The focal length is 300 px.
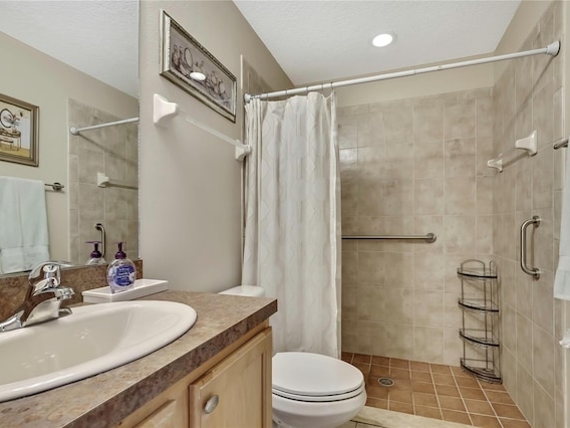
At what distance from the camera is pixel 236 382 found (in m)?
0.72

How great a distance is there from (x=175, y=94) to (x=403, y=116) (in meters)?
1.88

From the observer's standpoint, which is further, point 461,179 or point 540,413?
point 461,179

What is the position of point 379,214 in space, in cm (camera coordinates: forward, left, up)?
(249, -79, 0)

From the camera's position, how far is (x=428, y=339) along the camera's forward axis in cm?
235

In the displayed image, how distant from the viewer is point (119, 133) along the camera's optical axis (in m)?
1.03

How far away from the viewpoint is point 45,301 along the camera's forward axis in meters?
0.66

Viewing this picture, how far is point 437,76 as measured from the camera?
2373 millimetres

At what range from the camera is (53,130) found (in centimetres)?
80

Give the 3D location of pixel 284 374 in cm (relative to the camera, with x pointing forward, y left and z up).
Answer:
(135, 0, -72)

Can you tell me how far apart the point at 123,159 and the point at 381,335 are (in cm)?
229

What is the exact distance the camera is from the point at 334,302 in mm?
1612

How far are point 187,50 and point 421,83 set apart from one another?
1.90m

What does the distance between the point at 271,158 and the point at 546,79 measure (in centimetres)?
142

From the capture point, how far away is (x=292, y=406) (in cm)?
119

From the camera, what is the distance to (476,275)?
213 centimetres

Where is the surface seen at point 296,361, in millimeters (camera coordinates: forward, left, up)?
(1475, -57, -725)

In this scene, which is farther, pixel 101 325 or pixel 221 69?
pixel 221 69

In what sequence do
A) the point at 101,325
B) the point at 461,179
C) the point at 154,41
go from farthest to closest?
the point at 461,179 → the point at 154,41 → the point at 101,325

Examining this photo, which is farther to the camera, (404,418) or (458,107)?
(458,107)

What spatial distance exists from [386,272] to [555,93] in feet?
5.11

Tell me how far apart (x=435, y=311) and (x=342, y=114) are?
1.79 m

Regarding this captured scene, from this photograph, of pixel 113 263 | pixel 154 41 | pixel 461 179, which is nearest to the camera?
pixel 113 263
